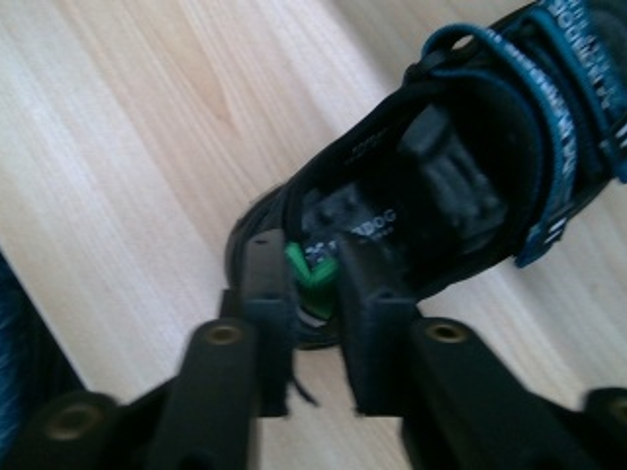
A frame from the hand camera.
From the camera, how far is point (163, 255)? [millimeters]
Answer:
190
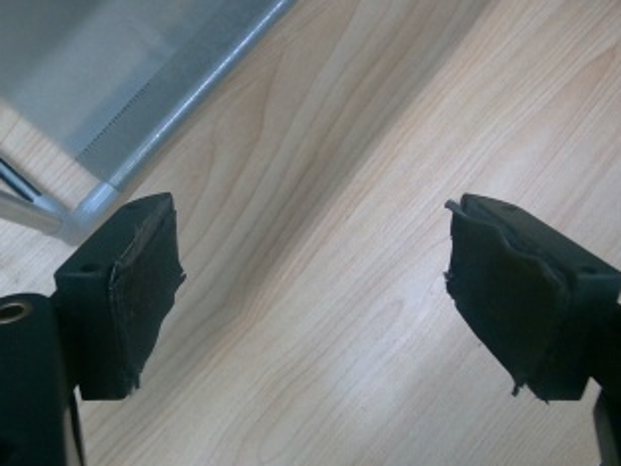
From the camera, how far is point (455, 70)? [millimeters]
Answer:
243
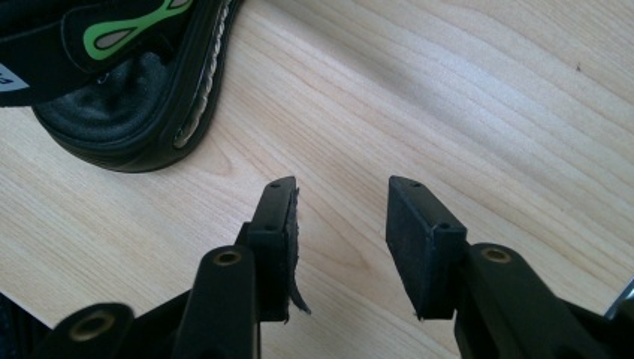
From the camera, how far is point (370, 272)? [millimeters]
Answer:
155
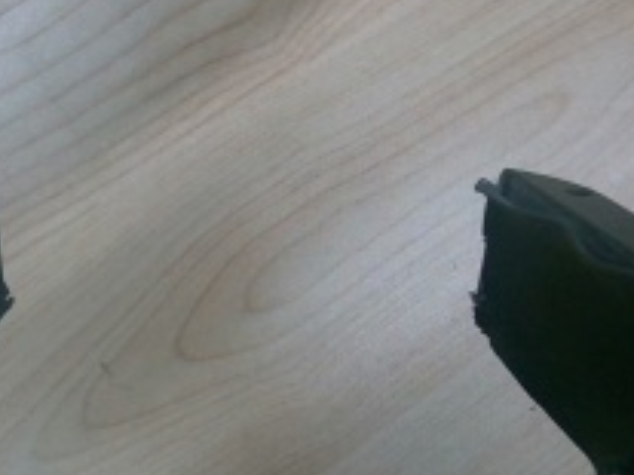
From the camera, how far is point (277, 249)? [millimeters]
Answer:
176
